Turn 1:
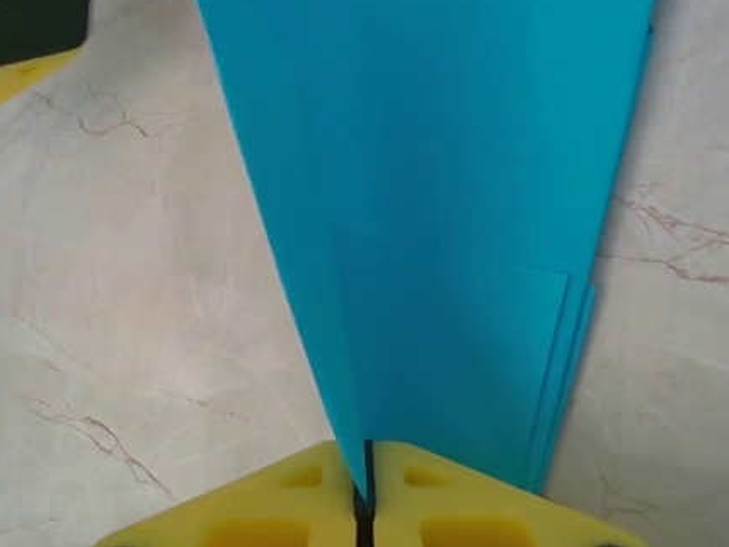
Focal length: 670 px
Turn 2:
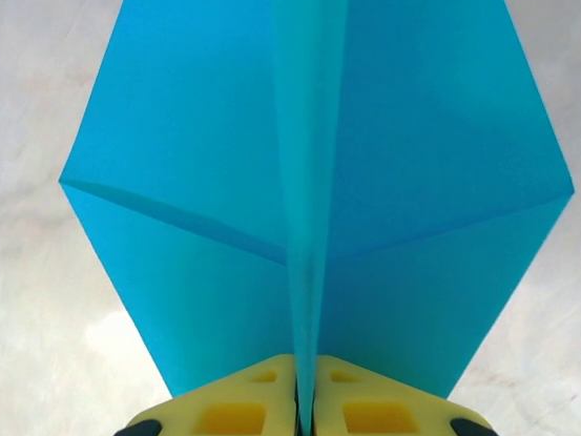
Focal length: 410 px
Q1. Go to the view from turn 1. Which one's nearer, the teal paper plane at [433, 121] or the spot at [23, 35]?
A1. teal paper plane at [433, 121]

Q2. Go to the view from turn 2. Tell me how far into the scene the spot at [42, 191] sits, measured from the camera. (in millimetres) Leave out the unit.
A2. 159

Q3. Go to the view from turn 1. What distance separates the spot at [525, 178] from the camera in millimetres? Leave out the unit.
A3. 98

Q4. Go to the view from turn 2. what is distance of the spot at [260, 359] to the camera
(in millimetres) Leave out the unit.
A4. 94

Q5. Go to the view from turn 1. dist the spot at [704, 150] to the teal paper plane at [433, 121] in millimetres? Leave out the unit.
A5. 41

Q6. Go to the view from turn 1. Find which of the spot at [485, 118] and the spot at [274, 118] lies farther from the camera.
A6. spot at [274, 118]

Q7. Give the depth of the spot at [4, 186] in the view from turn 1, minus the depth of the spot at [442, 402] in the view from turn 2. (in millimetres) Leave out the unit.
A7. 125

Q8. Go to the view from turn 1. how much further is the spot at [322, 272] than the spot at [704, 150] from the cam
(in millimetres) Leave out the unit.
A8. 30

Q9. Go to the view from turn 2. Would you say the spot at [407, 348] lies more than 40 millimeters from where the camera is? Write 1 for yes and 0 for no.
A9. 1

